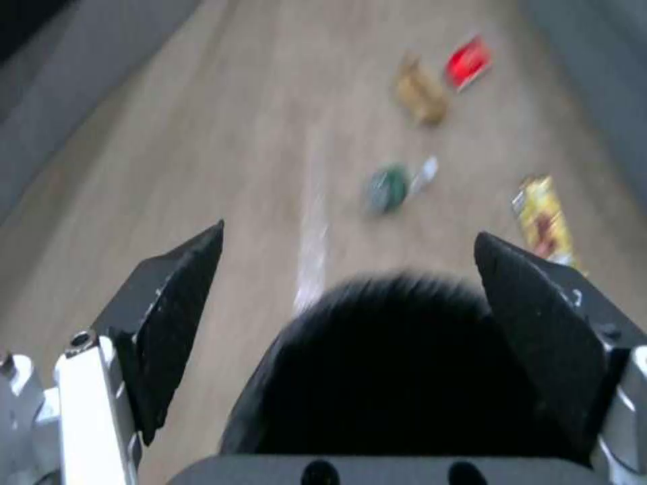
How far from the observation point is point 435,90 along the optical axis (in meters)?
0.859

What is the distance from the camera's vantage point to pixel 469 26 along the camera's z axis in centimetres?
116.5

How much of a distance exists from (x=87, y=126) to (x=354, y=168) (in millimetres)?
624

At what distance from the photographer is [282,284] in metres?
0.588

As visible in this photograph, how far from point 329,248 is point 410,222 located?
17.9 cm

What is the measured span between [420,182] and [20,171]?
2.656 ft

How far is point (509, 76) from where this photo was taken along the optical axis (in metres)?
1.002

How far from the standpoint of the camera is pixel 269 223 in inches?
25.81

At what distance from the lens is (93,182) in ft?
2.200

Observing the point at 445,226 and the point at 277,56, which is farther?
the point at 277,56

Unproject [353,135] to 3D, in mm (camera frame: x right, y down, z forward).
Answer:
(72, -196, 812)

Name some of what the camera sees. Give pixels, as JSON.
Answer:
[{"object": "trash bin", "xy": [397, 363]}]

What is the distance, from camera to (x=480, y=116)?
886 mm

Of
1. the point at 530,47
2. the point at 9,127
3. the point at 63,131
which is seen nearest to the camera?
the point at 9,127

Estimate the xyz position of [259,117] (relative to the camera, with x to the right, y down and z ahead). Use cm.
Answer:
(-16.1, -23.2, 82.1)

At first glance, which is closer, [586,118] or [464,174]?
[464,174]

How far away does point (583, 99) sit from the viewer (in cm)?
91.5

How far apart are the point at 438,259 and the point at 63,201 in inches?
29.12
